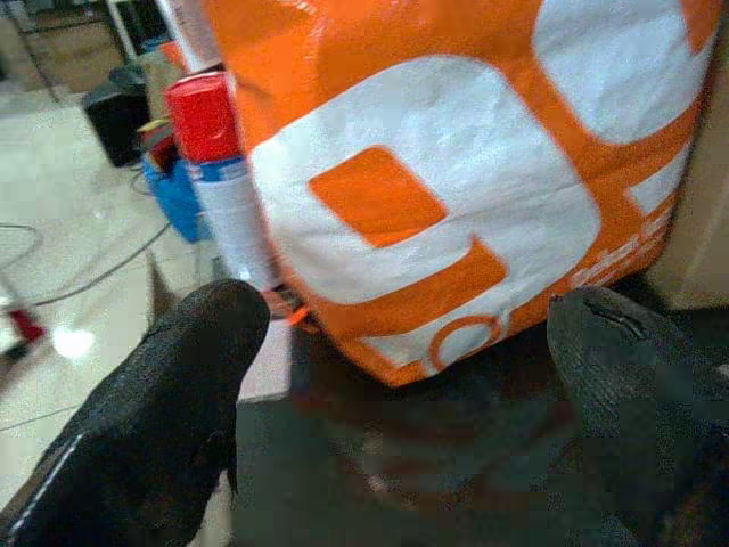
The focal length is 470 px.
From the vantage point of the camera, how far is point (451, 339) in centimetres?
30.9

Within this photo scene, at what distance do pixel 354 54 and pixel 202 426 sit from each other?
0.620 ft

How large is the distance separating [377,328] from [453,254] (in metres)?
0.072

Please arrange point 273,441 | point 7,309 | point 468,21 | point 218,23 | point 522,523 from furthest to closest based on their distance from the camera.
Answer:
point 7,309, point 273,441, point 522,523, point 218,23, point 468,21

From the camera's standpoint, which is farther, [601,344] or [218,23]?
[218,23]

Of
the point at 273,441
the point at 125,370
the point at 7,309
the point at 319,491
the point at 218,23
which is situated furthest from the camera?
the point at 7,309

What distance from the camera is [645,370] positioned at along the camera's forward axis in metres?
0.069

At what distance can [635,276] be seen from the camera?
383mm

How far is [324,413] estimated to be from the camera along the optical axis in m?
0.326

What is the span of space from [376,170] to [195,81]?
17.1 cm

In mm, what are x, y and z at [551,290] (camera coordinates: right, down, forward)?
(124, 10, 313)

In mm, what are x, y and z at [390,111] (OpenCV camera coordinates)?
(10, -81, 227)

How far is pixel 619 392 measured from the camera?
2.93 inches

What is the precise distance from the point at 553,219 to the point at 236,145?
225 millimetres

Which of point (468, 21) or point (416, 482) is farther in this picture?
point (416, 482)

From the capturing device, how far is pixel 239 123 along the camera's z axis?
27.5 cm

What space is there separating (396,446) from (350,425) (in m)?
0.036

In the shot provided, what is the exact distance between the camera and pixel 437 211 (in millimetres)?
254

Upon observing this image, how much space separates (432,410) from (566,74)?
221 mm

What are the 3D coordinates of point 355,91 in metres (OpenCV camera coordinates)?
(-0.006, -0.088, 0.221)

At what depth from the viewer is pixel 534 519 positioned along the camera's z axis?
10.24 inches

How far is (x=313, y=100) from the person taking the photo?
22.5 cm

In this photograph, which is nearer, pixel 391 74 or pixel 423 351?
pixel 391 74
